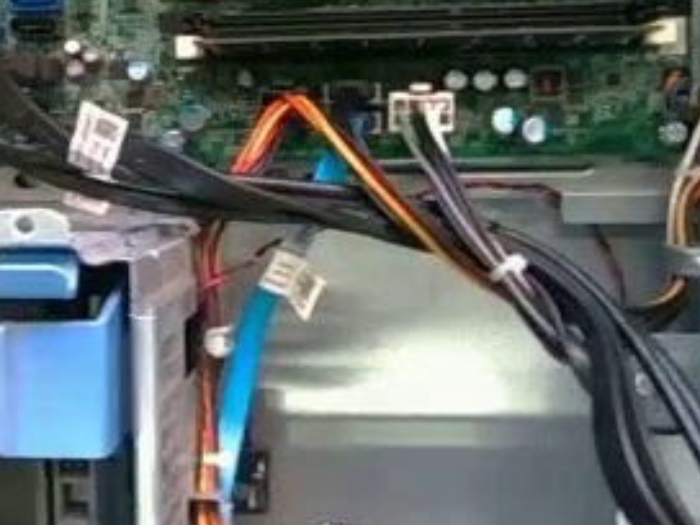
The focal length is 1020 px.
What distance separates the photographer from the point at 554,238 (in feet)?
1.120

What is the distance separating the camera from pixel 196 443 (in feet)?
0.896

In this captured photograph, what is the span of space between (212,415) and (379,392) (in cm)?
8.9

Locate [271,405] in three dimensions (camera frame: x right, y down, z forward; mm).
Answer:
(-28, 48, 351)

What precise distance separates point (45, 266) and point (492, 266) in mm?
128

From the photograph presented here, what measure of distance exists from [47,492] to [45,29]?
0.566 ft

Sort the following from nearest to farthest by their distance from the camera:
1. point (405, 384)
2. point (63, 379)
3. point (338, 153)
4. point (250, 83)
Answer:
1. point (63, 379)
2. point (338, 153)
3. point (250, 83)
4. point (405, 384)

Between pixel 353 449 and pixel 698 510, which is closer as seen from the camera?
pixel 698 510

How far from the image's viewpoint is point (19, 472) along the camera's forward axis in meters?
0.197

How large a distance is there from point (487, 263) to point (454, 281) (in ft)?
0.251

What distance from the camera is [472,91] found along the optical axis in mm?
323

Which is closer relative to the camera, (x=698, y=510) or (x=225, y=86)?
(x=698, y=510)

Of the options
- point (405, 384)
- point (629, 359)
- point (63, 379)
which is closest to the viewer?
point (63, 379)

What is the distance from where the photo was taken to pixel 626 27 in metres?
0.310

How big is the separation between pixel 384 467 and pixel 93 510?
168 mm

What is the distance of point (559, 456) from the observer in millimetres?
354

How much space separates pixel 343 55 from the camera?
32.0 cm

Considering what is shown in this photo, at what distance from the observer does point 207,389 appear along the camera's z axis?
0.908 ft

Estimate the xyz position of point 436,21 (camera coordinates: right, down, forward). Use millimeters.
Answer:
(26, -75, 317)

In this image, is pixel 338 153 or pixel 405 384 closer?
pixel 338 153

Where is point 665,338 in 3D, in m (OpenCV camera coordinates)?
(0.086, 0.020, 0.294)

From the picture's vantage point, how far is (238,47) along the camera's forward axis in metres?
0.304

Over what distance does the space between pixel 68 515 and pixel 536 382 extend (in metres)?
0.193
